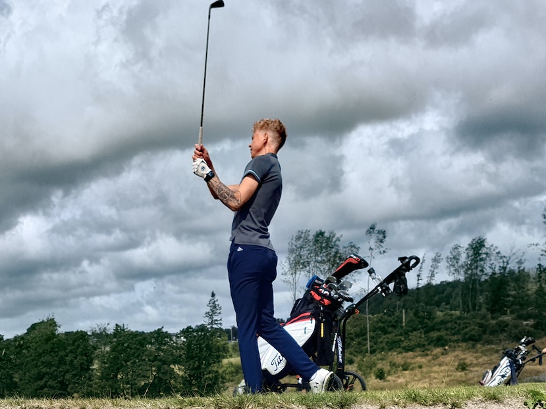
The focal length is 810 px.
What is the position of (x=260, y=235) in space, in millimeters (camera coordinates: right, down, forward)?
(-133, 322, 8515)

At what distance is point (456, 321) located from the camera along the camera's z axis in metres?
72.5

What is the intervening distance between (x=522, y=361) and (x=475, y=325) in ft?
157

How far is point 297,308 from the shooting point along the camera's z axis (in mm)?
11022

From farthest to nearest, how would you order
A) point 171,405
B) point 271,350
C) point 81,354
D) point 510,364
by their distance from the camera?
point 81,354 → point 510,364 → point 271,350 → point 171,405

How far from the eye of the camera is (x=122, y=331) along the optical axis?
4367 centimetres

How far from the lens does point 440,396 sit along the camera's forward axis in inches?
318

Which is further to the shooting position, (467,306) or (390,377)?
(467,306)

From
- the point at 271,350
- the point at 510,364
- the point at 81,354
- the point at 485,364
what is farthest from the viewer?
the point at 485,364

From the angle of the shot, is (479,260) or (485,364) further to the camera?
(479,260)

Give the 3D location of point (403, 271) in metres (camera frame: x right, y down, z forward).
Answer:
(1.70, 0.87, 10.65)

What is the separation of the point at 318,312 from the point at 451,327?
208ft

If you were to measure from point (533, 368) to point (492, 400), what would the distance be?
165ft

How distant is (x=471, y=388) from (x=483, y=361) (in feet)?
166

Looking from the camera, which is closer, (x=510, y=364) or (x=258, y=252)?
(x=258, y=252)

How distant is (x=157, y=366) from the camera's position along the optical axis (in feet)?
142

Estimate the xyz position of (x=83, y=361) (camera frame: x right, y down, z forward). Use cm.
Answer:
(-957, 793, 4063)

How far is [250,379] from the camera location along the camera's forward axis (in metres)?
8.59

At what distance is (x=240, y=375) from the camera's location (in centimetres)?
5203

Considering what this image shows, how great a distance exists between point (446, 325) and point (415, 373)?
1472 centimetres

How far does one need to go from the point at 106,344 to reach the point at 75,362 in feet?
7.82

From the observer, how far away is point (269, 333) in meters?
8.73

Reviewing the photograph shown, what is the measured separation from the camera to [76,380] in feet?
130
